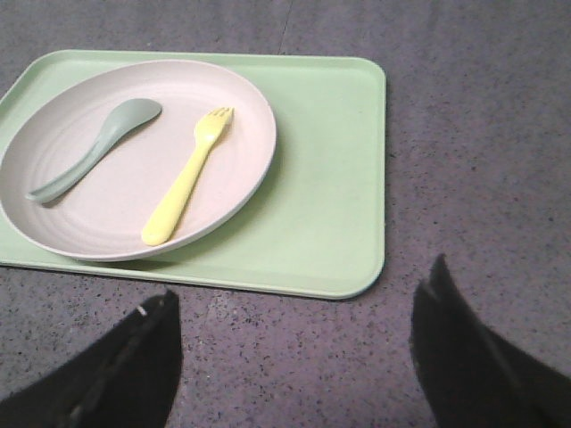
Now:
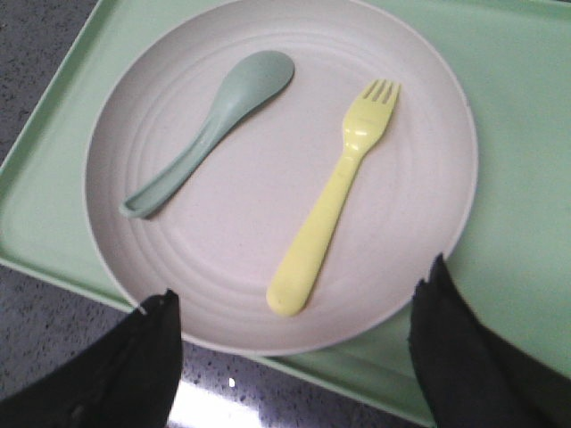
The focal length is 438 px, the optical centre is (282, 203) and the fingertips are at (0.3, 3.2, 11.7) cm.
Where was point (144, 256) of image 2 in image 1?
[46, 228]
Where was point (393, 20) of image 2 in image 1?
[224, 71]
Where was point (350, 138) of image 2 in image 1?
[200, 139]
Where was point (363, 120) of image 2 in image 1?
[208, 127]
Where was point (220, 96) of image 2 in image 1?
[106, 125]
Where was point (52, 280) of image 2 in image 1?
out of view
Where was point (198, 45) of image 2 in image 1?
[90, 98]
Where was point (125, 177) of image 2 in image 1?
[31, 182]
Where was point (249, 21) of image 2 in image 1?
[127, 82]
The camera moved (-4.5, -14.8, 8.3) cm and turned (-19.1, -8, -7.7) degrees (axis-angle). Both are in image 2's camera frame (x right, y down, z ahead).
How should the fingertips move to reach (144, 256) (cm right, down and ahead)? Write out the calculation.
Same point in image 1: (46, 228)
Lens distortion: small
Corrected for the turn = (46, 228) rotated by (19.1, 8, 7.7) degrees = (120, 54)
Shift in y = 54 - 256 = -202 px
Pixels from centre = 54 - 203 = -149 px
Depth = (focal length · move down - pixels from centre · move ahead) / shift = (438 · (-14.8) - (-149) · 8.3) / (-202) = (-6482.4 - (-1236.7)) / (-202) = -5245.7 / (-202) = 26.0 cm
Right of the camera = (x - centre x) · depth / focal length = (144 - 282) · 26.0 / 438 = -8.2 cm
Down from the camera = (y - centre y) · depth / focal length = (256 - 203) · 26.0 / 438 = 3.1 cm
Offset = (right, down, depth) - fingertips = (-8.2, 3.1, 26.0) - (0.3, 3.2, 11.7) = (-8.5, -0.1, 14.3) cm
Between the fingers? no
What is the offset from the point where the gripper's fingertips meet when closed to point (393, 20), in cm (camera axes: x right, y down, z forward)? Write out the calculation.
Same point in image 1: (224, 71)
Lens distortion: small
Corrected for the turn = (224, 71) rotated by (19.1, 8, 7.7) degrees = (313, -116)
Shift in y = -116 - 20 = -136 px
Pixels from centre = -116 - 203 = -319 px
Depth = (focal length · move down - pixels from centre · move ahead) / shift = (438 · (-14.8) - (-319) · 8.3) / (-136) = (-6482.4 - (-2647.7)) / (-136) = -3834.7 / (-136) = 28.2 cm
Right of the camera ≈ 7.0 cm
Down from the camera ≈ -11.6 cm
Offset = (right, down, depth) - fingertips = (7.0, -11.6, 28.2) - (0.3, 3.2, 11.7) = (6.7, -14.8, 16.5) cm
Between the fingers? no
